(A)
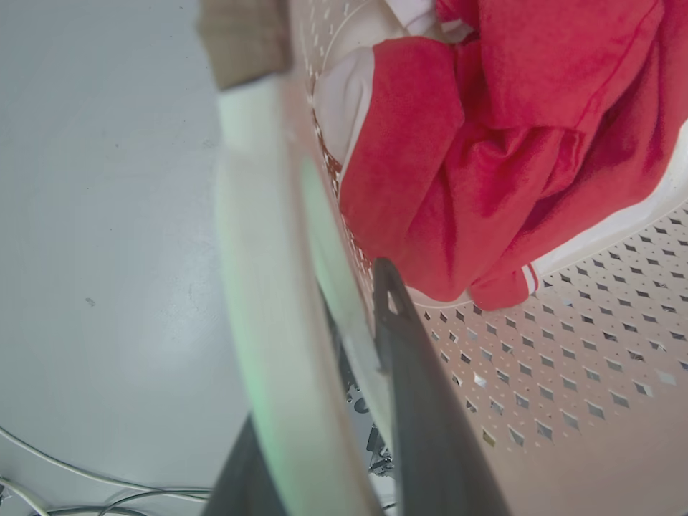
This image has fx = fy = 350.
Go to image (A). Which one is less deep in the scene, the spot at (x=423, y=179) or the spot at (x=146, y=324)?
The spot at (x=423, y=179)
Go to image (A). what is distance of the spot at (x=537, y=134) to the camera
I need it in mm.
154 millimeters
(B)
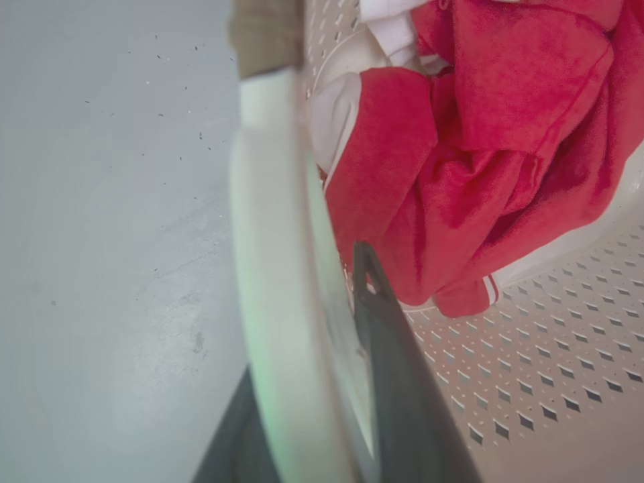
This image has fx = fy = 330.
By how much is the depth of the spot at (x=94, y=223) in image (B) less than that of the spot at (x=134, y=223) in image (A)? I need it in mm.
178 millimeters
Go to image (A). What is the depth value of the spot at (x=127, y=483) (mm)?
454 millimeters
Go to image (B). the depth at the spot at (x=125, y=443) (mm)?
290 millimeters
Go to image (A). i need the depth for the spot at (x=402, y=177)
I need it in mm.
171 millimeters
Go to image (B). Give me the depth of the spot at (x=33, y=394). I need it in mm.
278 millimeters
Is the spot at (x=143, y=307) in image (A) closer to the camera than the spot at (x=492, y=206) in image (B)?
No
